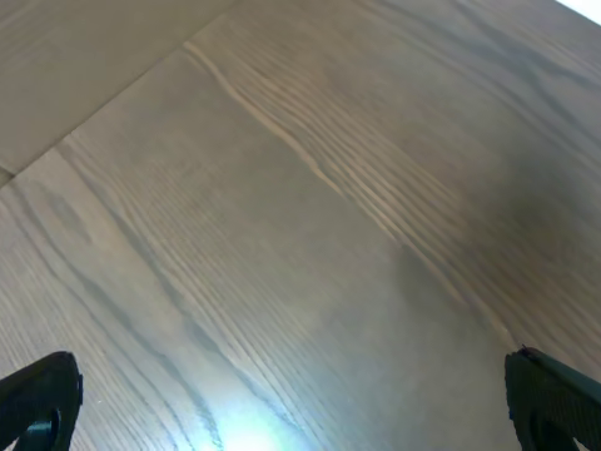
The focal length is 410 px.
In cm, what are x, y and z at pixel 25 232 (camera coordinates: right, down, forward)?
(-30.5, 0.8, 45.5)

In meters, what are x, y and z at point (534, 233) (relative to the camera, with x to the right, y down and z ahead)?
(0.225, 0.008, 0.384)

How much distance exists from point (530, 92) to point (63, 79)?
0.514 metres

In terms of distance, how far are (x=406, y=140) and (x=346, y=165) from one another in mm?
70

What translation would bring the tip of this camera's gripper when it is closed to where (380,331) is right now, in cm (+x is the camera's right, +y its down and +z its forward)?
(7.2, 6.3, 27.7)

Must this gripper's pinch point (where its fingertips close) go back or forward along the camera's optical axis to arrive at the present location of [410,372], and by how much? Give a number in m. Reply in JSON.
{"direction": "forward", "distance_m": 0.262}

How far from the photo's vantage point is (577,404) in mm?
65

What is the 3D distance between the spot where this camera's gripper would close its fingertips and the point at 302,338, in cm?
29.2

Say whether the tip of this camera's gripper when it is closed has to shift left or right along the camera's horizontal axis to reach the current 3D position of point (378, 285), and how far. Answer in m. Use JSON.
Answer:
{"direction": "right", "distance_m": 0.074}

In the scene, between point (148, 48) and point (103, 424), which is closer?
point (103, 424)

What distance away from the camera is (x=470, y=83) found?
17.64 inches

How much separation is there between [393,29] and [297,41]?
0.117 metres

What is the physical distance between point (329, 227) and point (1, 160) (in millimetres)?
380

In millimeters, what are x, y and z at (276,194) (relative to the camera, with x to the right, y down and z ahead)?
(-25, -32, 431)

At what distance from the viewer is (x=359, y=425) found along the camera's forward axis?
34.8 centimetres

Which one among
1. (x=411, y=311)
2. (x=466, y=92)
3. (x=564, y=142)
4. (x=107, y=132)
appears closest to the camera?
(x=411, y=311)

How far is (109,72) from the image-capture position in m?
0.483

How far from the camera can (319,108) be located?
0.461 metres

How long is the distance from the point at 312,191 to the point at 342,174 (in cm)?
3.6

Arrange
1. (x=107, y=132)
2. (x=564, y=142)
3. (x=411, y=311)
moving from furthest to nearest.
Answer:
(x=107, y=132) > (x=564, y=142) > (x=411, y=311)

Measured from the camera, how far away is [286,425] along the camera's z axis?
0.356 m

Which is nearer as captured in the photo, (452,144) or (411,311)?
(411,311)

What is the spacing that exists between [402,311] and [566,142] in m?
0.247

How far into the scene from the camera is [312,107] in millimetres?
463

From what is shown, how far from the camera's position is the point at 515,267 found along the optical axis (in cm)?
37.6

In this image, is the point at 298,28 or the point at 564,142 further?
the point at 298,28

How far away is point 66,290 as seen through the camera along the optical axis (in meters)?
0.426
